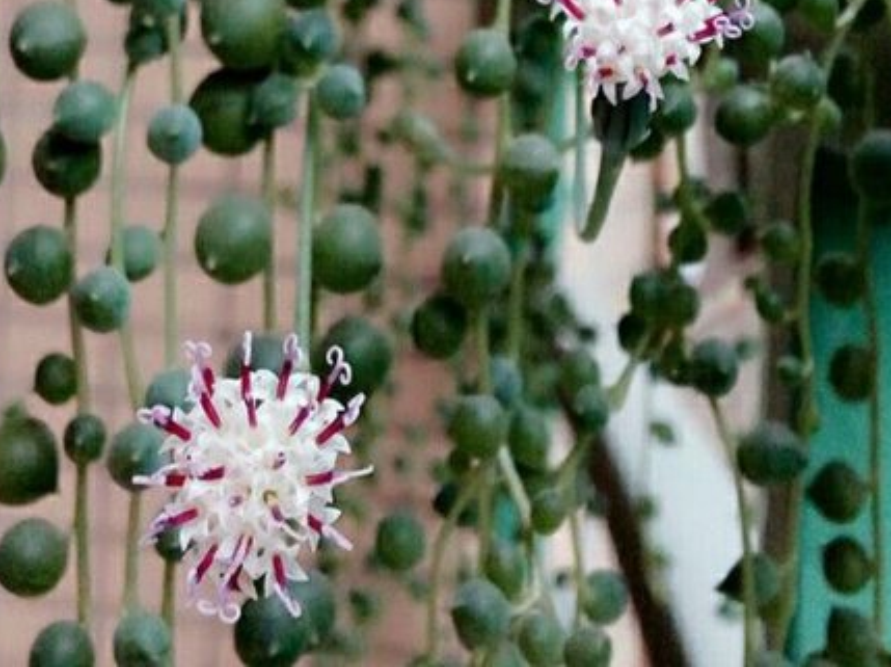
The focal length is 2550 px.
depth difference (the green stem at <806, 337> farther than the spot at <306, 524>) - 4 centimeters
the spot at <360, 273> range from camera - 17 centimeters
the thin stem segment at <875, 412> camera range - 20 centimeters
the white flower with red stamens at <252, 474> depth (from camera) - 16 centimeters
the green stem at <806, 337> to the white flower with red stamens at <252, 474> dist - 6 centimeters
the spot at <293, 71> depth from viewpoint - 18 centimeters
